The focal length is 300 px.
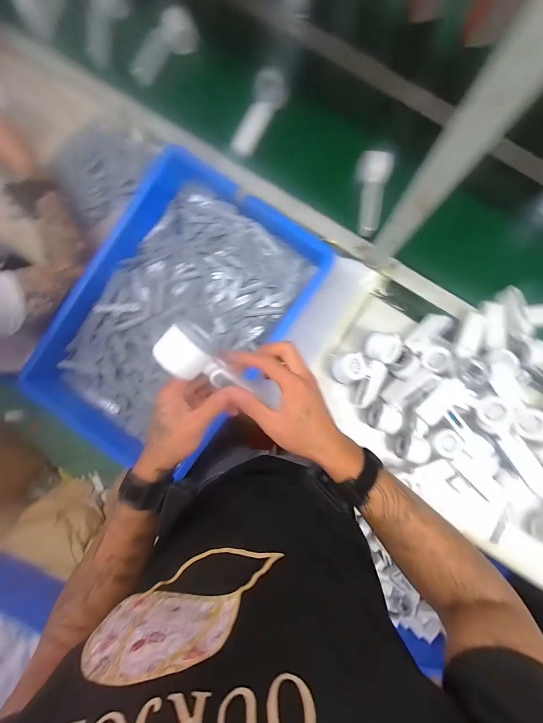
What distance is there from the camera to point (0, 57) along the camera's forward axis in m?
0.727

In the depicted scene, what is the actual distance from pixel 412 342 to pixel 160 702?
0.636 meters

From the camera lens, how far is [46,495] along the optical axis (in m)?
1.269

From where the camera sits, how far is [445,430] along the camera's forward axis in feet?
1.994

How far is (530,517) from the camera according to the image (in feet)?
2.061

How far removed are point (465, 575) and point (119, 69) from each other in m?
1.123

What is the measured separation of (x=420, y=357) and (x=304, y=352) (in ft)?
0.800

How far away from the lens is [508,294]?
1.997 feet

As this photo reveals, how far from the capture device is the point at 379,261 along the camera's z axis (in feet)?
2.149

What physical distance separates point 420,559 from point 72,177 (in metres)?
0.848

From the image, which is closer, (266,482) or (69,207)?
(266,482)

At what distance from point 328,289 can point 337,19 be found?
2.143 ft

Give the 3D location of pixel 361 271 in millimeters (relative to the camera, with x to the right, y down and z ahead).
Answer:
(193, -192, 633)

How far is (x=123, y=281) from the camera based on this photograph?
0.632 metres

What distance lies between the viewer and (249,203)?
60.5cm

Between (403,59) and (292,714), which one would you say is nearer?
(292,714)

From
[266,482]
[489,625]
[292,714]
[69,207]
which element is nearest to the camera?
[292,714]

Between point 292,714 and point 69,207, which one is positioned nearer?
point 292,714

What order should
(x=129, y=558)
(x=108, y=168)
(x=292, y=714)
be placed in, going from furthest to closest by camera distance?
(x=108, y=168) → (x=129, y=558) → (x=292, y=714)

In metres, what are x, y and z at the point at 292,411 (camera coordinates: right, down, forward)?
(0.024, 0.055, 0.320)

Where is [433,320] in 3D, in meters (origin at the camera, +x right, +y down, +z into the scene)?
(0.344, -0.087, 0.625)

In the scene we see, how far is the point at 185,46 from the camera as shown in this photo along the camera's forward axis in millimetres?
675

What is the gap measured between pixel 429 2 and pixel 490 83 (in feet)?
2.162
